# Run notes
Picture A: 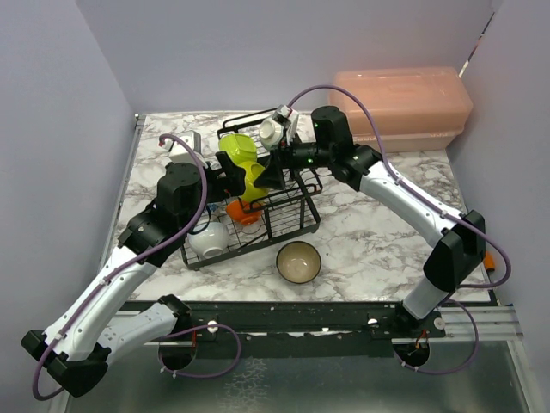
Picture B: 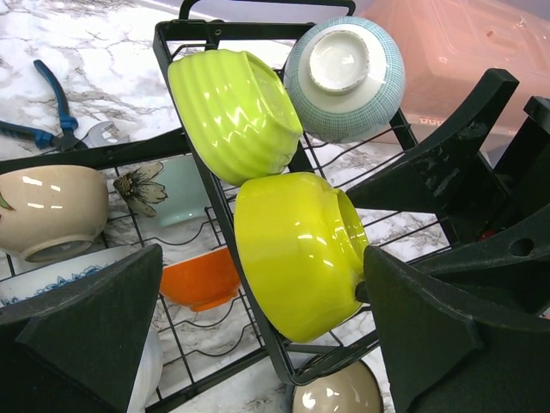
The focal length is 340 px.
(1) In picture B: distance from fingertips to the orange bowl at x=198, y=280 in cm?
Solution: roughly 19.9 cm
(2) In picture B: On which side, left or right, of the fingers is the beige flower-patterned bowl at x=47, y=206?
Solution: left
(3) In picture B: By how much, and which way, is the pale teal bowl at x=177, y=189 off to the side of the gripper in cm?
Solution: left by 9.9 cm
